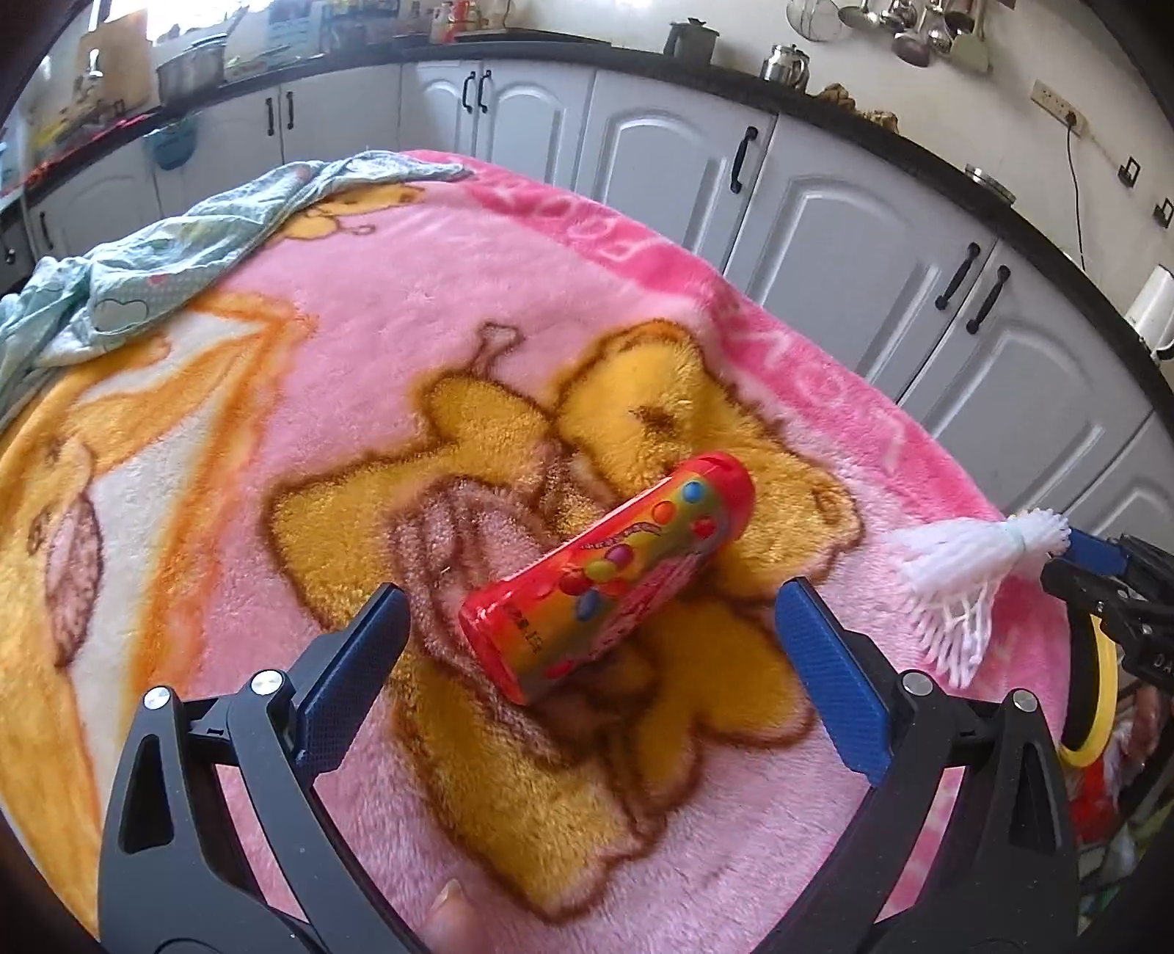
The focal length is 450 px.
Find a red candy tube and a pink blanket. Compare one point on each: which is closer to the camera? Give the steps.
Red candy tube: at (613, 580), depth: about 10.4 cm
Pink blanket: at (367, 353), depth: about 18.4 cm
Compare the depths: 10.4 < 18.4
Closer: red candy tube
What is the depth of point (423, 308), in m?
0.211
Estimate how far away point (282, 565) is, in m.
0.118
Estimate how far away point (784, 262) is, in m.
0.666
